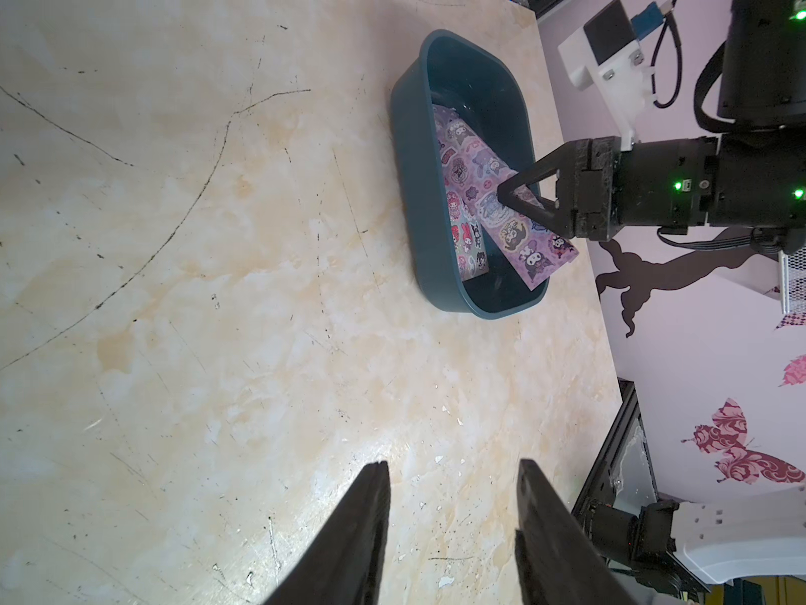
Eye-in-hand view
Aiming the tool tip at the dark teal storage box at <457, 76> without moving forward requires 1.3 cm right and 11.5 cm up.
Projected onto the approach axis, the distance from the fingertips to the dark teal storage box at <457, 76> comes to 35.0 cm.
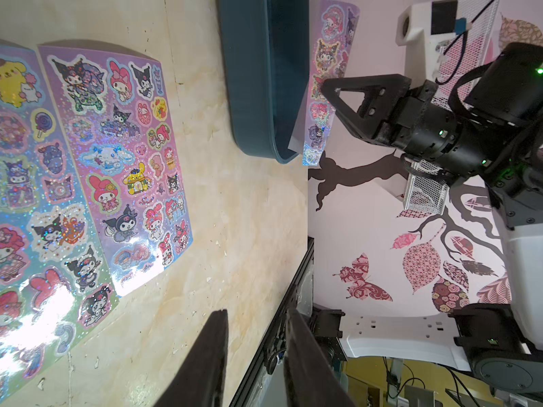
Aiming the tool tip at the purple sticker sheet at <108, 92> without moving forward requires 9.9 cm left and 7.7 cm up.
Projected onto the approach axis, the distance from the fingertips to the purple sticker sheet at <108, 92> comes to 10.7 cm.
